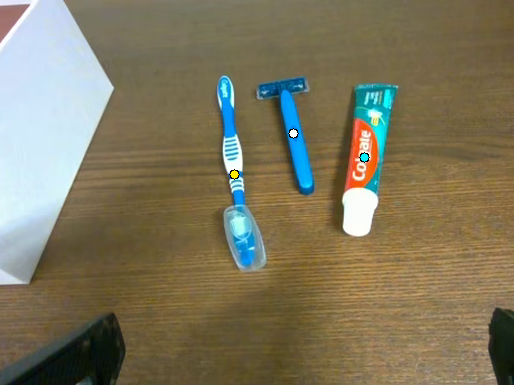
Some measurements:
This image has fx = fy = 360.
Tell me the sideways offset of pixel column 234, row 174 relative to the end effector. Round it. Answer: left by 4 centimeters
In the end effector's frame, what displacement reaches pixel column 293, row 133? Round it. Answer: left by 0 centimeters, up by 1 centimeter, forward by 19 centimeters
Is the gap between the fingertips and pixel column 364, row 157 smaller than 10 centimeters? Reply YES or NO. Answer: NO
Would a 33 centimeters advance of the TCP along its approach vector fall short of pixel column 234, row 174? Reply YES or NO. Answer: NO
